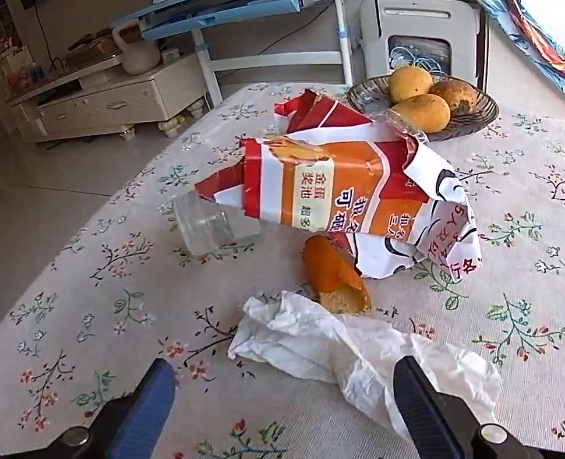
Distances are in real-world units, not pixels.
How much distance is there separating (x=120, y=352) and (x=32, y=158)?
2472 millimetres

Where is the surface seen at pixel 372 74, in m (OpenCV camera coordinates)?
(0.290, -0.516, 1.076)

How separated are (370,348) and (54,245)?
130.0cm

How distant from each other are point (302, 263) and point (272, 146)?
89mm

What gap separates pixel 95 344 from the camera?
0.642 ft

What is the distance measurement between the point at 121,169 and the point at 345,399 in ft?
4.815

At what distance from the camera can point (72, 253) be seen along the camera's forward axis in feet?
0.883

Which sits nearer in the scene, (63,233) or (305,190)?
(305,190)

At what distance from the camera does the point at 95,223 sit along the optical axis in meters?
0.294

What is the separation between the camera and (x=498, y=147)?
27.6 centimetres

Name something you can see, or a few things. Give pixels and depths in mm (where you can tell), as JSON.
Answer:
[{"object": "crumpled white tissue", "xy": [343, 349], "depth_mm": 150}, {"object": "orange peel", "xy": [334, 273], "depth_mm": 184}, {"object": "clear plastic jar", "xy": [209, 226]}, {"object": "white cabinet", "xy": [98, 104], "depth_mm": 1494}, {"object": "blue desk", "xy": [238, 5], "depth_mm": 867}]

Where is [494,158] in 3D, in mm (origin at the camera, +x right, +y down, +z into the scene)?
(180, -66, 265)

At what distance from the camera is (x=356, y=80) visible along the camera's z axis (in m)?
1.160

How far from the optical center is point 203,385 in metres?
0.166

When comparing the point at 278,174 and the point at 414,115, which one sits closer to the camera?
the point at 278,174

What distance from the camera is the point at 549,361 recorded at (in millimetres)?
134

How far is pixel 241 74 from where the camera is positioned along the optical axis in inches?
58.73

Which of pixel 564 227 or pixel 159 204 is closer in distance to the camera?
pixel 564 227
